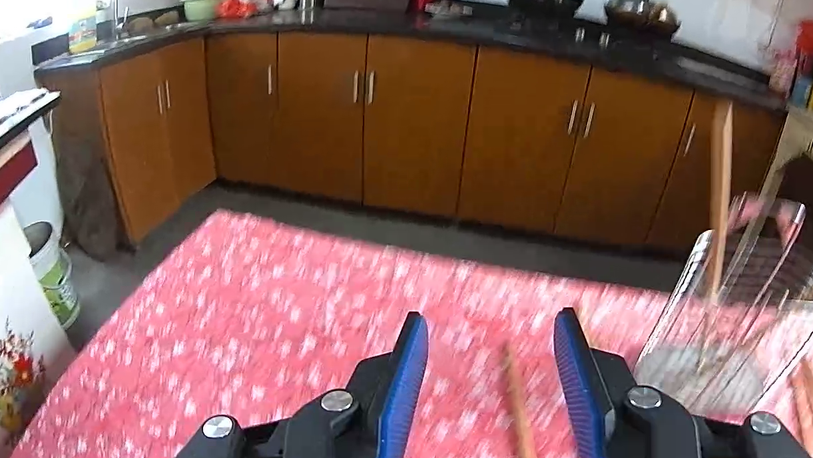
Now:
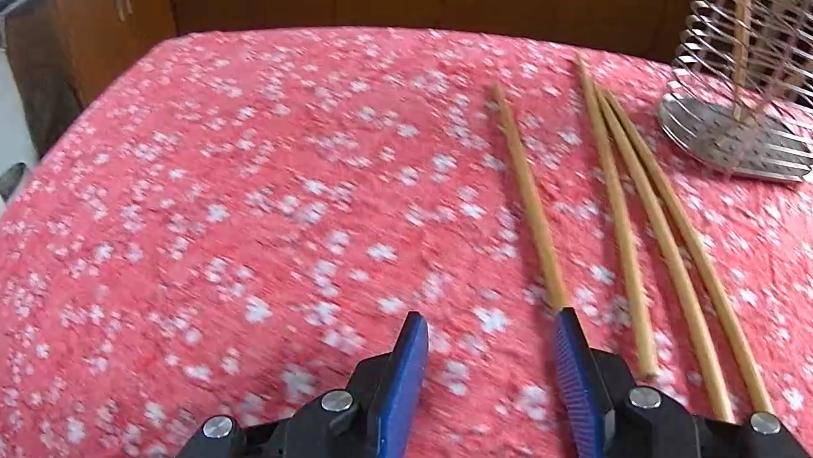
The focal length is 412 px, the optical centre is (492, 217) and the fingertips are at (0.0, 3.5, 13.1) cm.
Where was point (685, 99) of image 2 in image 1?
[660, 347]
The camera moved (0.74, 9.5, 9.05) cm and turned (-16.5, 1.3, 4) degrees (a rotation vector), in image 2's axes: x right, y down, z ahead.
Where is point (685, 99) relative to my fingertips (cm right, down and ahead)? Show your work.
Same point in image 1: (660, 347)
Lens distortion: too large to triangulate
Estimated depth ~ 27.2 cm
Right of the camera ~ 14.3 cm
Down from the camera ~ -8.8 cm
Offset = (right, down, depth) - fingertips = (14.3, -8.8, 27.2) - (0.0, 3.5, 13.1) = (14.3, -12.3, 14.1) cm
Between the fingers? no
